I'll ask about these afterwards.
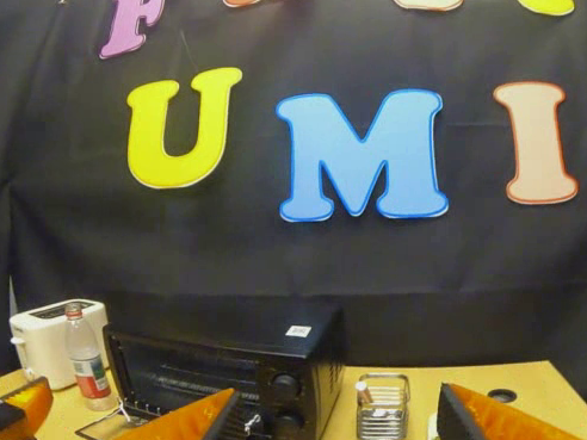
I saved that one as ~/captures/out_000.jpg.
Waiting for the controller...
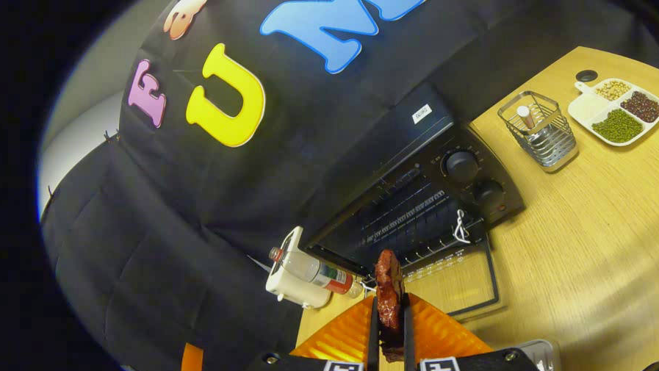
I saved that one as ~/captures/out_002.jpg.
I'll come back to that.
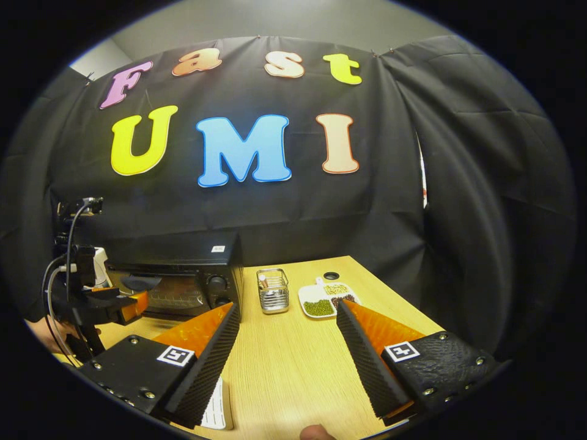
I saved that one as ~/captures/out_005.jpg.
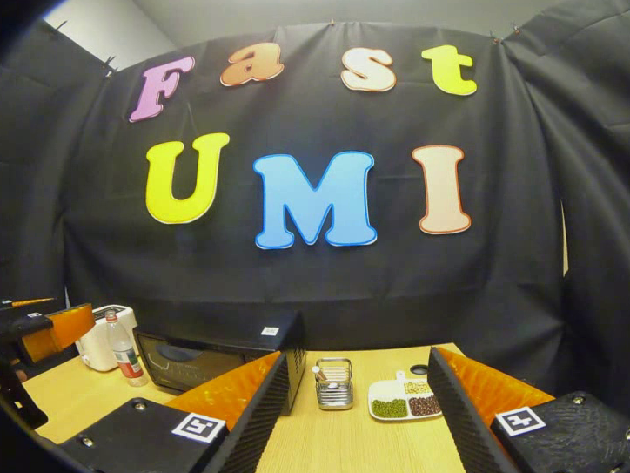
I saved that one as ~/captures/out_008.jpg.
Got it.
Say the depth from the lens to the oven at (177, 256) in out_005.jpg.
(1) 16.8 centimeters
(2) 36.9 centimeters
2
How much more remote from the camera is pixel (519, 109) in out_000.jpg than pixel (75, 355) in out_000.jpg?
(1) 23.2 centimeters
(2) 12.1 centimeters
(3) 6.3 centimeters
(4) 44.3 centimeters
2
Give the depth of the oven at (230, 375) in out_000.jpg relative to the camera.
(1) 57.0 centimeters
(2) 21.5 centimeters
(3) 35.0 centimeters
1
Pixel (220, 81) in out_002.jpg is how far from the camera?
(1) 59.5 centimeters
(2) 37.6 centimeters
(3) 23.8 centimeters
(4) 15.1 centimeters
1
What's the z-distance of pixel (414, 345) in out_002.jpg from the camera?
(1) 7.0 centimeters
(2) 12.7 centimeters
1
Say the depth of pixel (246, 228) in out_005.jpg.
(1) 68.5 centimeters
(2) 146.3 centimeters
1
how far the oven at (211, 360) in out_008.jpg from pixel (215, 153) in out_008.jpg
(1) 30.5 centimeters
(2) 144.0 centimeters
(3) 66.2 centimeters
3
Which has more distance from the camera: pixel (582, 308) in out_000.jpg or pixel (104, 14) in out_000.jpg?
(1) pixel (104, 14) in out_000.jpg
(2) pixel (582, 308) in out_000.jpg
1
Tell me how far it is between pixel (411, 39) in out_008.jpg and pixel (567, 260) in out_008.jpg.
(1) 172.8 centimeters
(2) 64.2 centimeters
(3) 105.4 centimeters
3
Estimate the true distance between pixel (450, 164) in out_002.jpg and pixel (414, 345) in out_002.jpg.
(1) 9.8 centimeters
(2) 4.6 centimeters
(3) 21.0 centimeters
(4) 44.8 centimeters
3
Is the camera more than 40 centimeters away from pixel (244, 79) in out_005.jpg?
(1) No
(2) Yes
2
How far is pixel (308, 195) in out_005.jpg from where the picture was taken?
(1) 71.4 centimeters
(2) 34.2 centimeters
1
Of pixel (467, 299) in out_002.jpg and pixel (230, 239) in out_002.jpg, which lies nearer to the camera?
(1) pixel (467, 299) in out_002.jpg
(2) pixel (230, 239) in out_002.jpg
1
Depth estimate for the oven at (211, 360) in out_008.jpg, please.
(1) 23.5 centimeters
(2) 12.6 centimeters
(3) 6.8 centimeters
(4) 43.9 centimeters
4
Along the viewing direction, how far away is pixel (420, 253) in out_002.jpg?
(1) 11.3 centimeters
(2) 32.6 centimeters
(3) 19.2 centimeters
2
